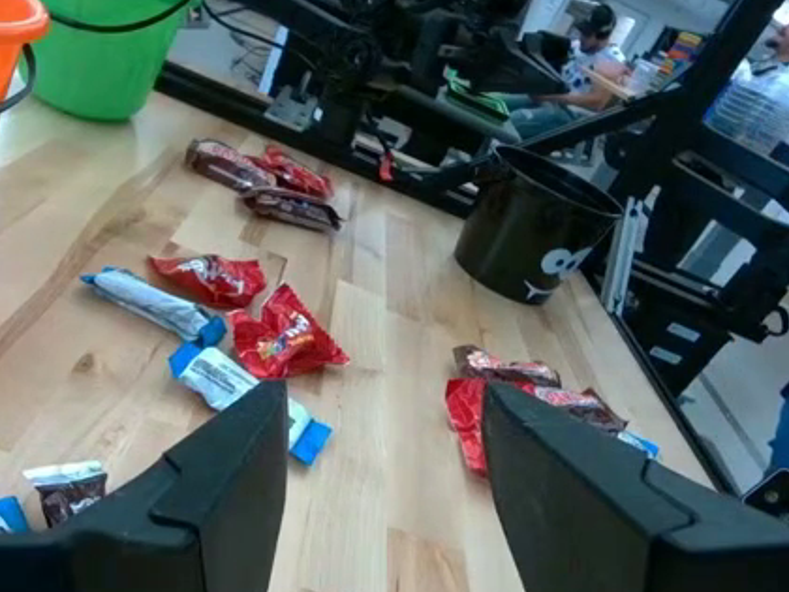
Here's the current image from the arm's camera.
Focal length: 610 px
Determine if the end effector, advanced 770 millimetres along its pointing direction, would still be short of the dark brown candy bar at (292, 207).
No.
How far off is the red packet at (224, 282) from the hand's fingertips? Roughly is fine.
Around 305 millimetres.
Am I to the right of the dark brown candy bar at (292, 207), meaning I should slide left?
Yes.
